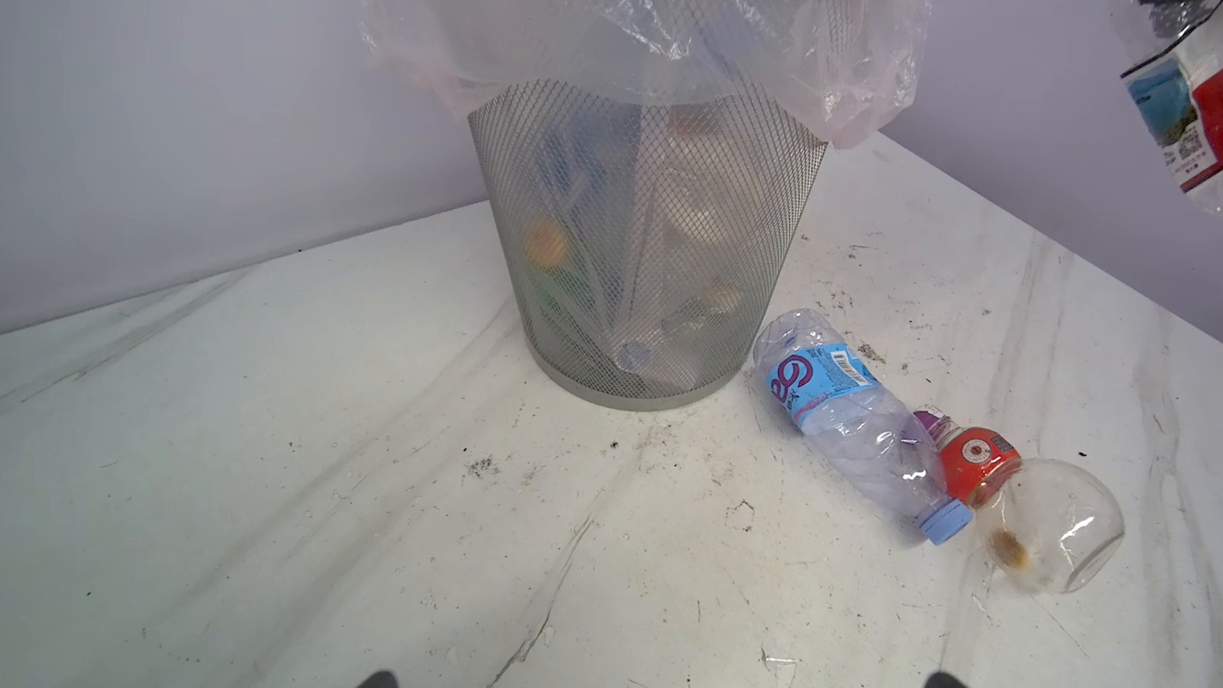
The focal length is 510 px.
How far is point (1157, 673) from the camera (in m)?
0.328
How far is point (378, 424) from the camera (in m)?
0.393
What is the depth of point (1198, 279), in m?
0.583
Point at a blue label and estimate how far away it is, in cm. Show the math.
Location: (822, 372)
Endpoints: (777, 398), (858, 358)
Size in pixels = √((858 - 777)² + (398 - 358)²) = 90 px
True size ≈ 7.3 cm
Distance = focal length · true size / size in pixels = 510 · 7.3 / 90 = 41.4 cm
